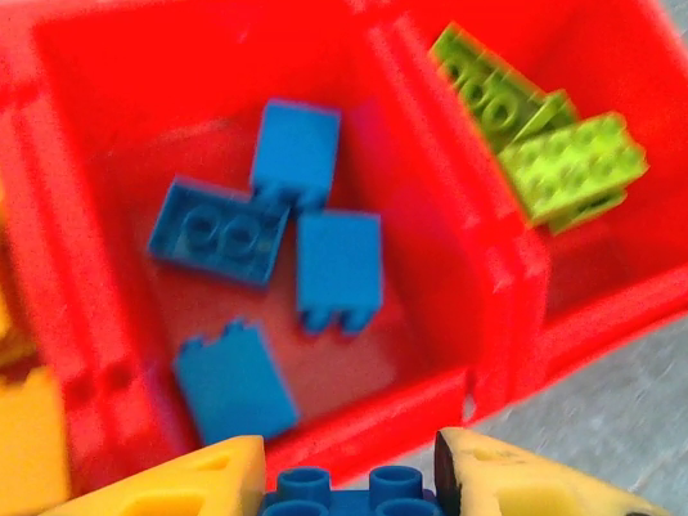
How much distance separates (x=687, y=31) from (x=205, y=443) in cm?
37.2

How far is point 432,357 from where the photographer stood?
21.1 centimetres

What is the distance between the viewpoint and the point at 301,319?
203 mm

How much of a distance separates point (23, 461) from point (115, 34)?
0.139m

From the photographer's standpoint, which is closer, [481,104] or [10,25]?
[10,25]

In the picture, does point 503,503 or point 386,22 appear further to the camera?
point 386,22

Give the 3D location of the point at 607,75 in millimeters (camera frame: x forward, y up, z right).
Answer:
(231, 84, 121)

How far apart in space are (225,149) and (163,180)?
31mm

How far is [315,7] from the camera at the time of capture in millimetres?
188

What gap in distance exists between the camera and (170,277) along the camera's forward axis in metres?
0.212

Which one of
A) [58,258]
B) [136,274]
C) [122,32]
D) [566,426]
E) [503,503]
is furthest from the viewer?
[566,426]

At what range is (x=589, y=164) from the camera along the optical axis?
216 millimetres

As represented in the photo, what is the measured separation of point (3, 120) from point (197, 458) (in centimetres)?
12.0

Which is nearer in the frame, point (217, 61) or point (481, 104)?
point (217, 61)

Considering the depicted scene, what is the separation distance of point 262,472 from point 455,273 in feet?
0.350

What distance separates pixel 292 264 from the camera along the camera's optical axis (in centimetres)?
22.2

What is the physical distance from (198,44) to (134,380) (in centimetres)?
12.2

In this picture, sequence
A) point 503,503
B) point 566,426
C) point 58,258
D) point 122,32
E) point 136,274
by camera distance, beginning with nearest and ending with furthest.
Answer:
point 503,503 < point 58,258 < point 122,32 < point 136,274 < point 566,426

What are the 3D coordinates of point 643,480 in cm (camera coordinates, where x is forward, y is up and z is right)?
(22.0, -10.0, 13.5)

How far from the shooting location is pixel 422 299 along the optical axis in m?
0.203

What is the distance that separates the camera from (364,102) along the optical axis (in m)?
0.193

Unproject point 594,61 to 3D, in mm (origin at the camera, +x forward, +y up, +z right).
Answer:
(235, 92, 117)

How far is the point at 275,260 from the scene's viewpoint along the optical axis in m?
0.221
